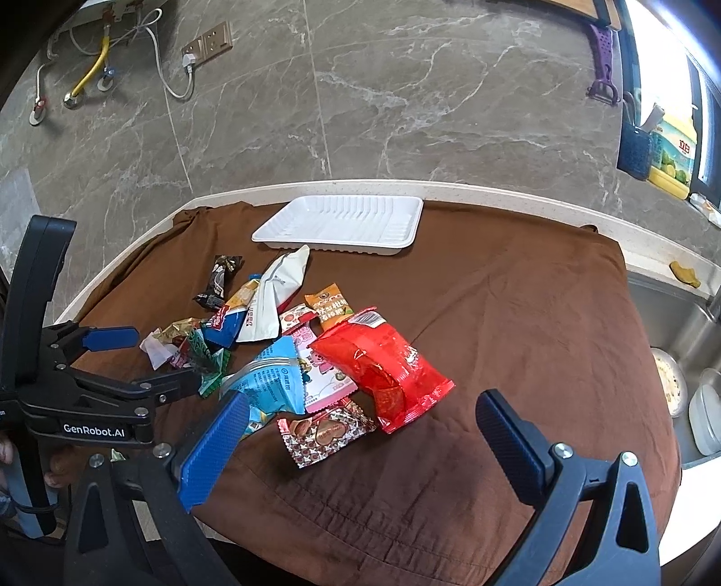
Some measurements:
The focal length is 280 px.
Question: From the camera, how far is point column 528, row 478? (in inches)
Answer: I'd estimate 2.5 inches.

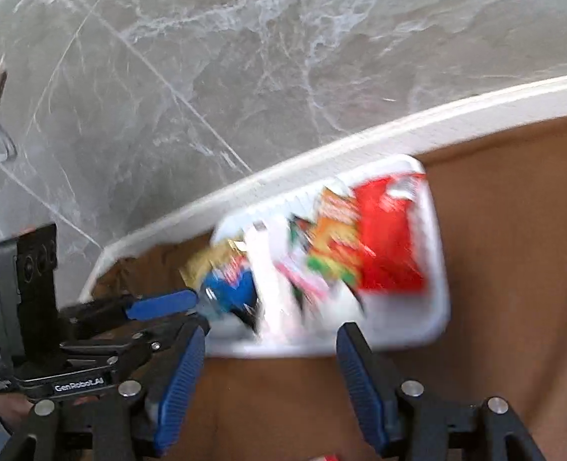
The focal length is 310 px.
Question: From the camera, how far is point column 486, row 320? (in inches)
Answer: I'd estimate 7.3 inches.

